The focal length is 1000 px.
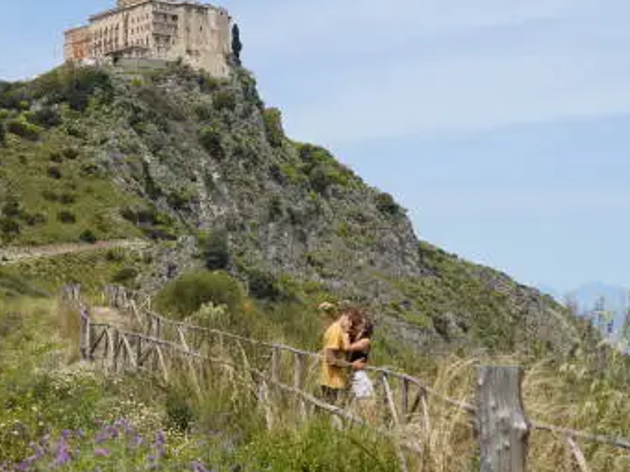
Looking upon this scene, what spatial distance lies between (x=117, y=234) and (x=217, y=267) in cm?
700

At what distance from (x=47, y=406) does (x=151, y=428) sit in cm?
199

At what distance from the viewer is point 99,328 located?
18377 millimetres

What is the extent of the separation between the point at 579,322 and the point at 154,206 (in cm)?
7110

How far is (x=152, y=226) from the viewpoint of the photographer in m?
70.0

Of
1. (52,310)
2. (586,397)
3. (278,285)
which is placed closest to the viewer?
(586,397)

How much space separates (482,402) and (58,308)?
19.9 m

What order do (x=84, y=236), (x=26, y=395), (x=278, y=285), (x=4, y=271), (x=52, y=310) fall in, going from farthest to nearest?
(x=278, y=285), (x=84, y=236), (x=4, y=271), (x=52, y=310), (x=26, y=395)

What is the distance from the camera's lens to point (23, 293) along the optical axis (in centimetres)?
4371

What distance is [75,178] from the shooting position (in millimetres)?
69436

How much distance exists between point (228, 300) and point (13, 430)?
1819 centimetres

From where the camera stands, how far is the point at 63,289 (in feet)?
92.3

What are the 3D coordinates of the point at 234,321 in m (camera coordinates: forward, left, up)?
(16.84, 1.37, -1.44)

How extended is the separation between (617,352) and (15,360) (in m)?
13.4

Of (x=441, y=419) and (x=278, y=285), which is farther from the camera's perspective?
(x=278, y=285)

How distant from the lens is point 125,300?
24.6m

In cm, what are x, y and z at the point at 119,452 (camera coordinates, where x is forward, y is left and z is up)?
(723, 143, -159)

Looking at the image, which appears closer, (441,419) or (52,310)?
(441,419)

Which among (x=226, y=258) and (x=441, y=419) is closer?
(x=441, y=419)

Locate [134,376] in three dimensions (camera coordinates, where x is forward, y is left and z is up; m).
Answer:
(12.70, 2.32, -1.81)

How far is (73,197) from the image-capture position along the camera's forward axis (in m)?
66.3

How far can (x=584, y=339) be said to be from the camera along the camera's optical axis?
5694 millimetres

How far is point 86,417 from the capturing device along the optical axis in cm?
1011
